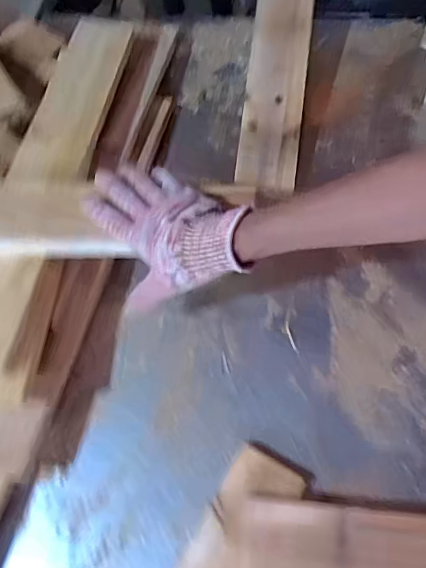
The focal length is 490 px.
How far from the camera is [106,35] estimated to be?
2.176ft

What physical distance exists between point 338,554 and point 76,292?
0.360 m

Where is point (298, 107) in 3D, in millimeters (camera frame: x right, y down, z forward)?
(116, -239, 634)

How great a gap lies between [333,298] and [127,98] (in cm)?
38.7

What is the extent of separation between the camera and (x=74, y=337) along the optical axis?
0.540 metres

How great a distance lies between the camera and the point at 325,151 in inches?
24.79

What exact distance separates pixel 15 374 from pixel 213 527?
0.241m

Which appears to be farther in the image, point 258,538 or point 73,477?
point 73,477

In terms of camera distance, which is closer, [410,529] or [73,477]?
[410,529]

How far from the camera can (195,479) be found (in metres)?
0.509

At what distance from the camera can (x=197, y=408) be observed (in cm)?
54.1

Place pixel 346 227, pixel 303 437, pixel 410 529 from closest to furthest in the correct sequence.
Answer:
pixel 346 227, pixel 410 529, pixel 303 437

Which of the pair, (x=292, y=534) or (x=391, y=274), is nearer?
(x=292, y=534)

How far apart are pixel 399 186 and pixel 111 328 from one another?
1.182ft

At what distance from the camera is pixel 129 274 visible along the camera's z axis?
1.874 ft

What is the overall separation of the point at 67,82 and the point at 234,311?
0.365 metres

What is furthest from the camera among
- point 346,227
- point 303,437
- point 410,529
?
point 303,437

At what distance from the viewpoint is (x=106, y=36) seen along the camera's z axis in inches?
26.09

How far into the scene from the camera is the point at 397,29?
0.708m

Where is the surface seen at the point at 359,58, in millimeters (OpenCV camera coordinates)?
(224, -345, 704)

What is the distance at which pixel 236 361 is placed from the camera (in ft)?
1.795

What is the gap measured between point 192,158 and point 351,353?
0.354m

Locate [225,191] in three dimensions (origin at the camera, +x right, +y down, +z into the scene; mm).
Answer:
(14, -104, 535)
